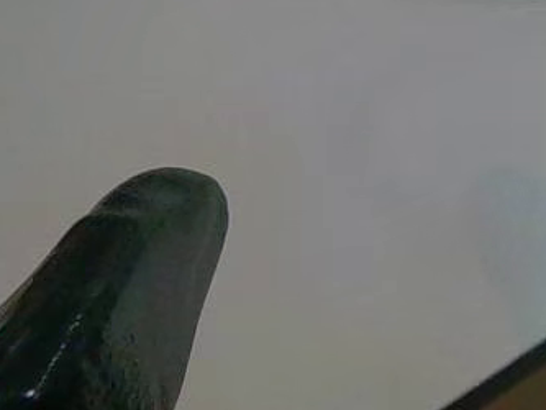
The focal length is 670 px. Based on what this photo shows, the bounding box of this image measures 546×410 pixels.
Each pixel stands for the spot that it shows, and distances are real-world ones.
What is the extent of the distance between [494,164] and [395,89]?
0.162ft

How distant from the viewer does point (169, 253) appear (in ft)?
0.279

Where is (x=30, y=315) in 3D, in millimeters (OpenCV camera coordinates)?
(-23, 10, 70)

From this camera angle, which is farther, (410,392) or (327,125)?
(327,125)

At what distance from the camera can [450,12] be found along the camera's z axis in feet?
0.780

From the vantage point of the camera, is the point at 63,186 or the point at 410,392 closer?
the point at 410,392

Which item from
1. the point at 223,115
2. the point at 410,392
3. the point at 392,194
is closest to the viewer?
the point at 410,392

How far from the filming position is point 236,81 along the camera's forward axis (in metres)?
0.263

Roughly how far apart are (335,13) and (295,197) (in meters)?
0.090

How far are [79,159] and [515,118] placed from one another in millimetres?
167

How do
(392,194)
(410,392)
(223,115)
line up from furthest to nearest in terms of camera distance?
(223,115)
(392,194)
(410,392)

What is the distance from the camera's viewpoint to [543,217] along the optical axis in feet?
0.582

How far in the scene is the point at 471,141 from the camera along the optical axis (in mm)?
201

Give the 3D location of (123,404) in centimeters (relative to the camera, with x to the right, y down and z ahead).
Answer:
(-1.5, 2.0, 7.4)

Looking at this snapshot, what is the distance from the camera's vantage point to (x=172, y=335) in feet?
0.284

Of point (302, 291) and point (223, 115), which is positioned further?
point (223, 115)

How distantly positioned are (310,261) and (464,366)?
5.5 cm

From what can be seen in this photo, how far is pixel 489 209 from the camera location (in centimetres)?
18.5

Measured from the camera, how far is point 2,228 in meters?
0.266

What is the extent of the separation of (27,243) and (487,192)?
0.539 ft

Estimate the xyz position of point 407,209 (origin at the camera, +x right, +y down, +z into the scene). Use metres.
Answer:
(0.040, 0.001, 0.196)

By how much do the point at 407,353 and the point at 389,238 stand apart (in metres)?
0.035

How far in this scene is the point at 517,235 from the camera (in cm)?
17.8
